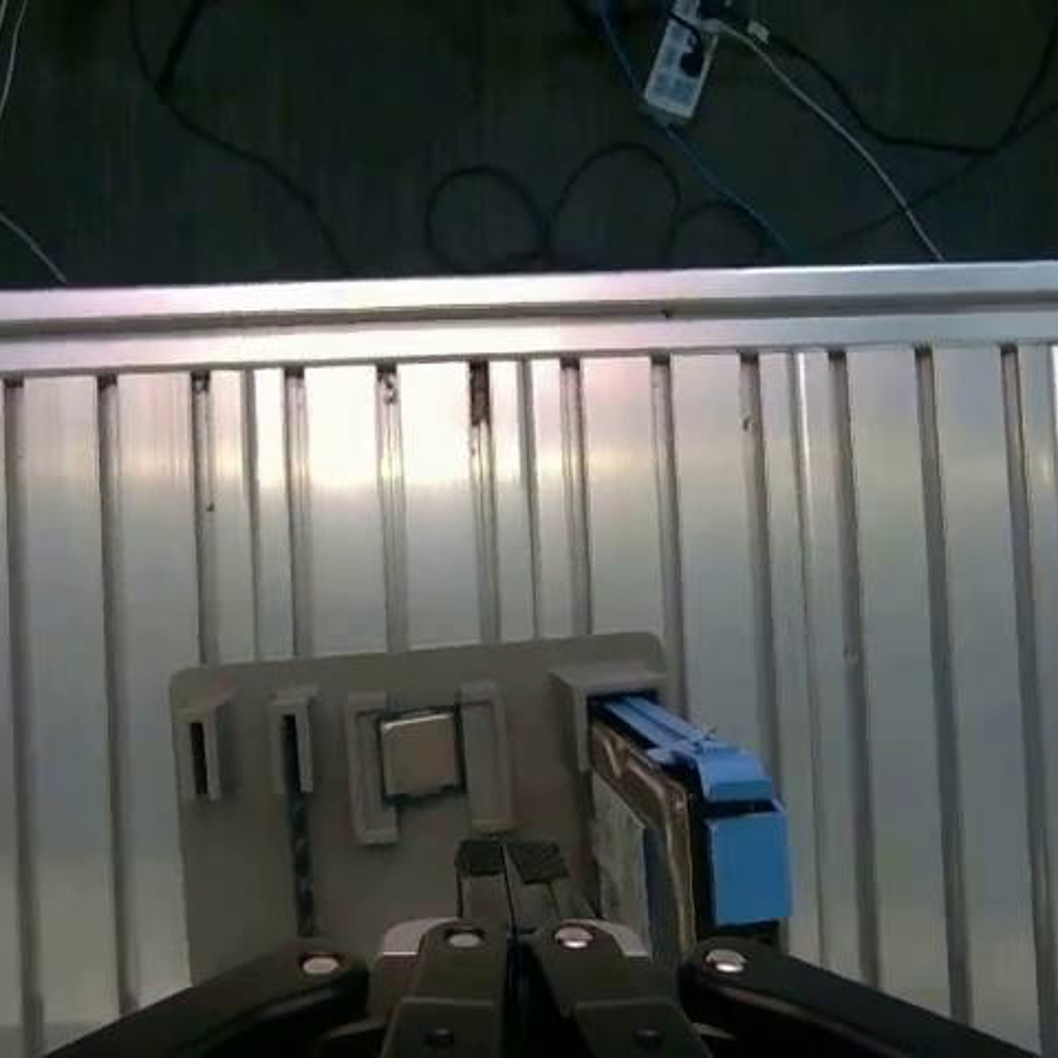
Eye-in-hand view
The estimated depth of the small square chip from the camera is 354 mm.
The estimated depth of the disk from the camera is 220 mm.
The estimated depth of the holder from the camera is 358 mm.
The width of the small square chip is 32 mm.
